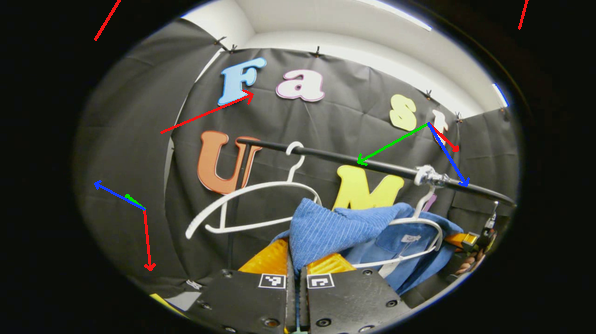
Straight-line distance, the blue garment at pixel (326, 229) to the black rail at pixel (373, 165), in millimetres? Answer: 150
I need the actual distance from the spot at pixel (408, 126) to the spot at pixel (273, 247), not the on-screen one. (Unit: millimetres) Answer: 854
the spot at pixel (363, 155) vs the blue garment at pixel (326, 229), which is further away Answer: spot at pixel (363, 155)
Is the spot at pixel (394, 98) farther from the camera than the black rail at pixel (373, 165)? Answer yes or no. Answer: Yes
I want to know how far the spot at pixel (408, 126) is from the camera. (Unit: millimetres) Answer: 607
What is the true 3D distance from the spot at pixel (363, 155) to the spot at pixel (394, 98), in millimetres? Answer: 446
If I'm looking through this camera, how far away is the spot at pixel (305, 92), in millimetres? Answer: 621
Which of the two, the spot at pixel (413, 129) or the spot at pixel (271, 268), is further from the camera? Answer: spot at pixel (413, 129)
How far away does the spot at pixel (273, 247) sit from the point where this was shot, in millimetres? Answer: 106
